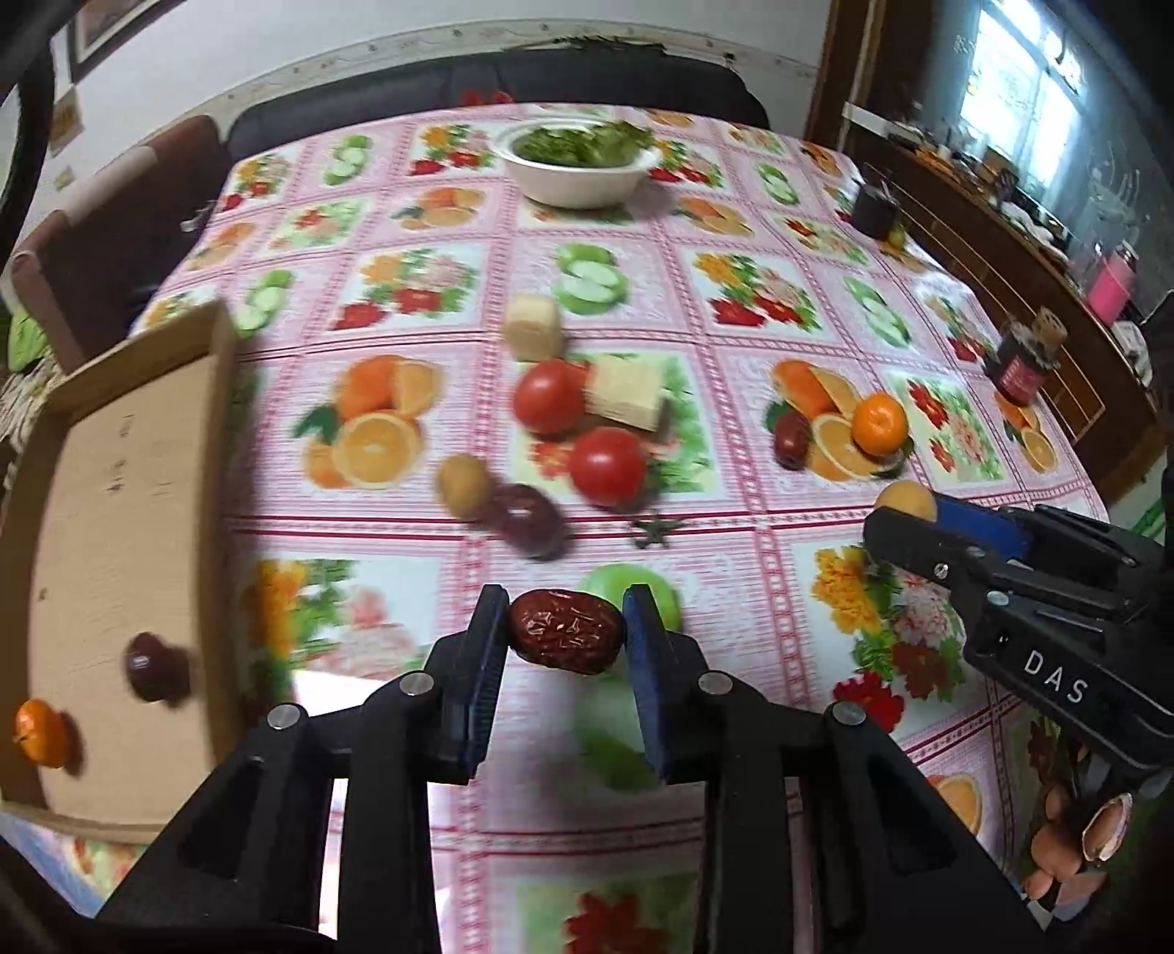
When the dark purple fruit at pixel (530, 521) and the wrinkled red date are compared by camera distance, the farther is the dark purple fruit.
The mandarin appears at a camera distance of 19 centimeters.
The tan fruit at pixel (462, 483) has a depth from the camera of 17 centimeters.
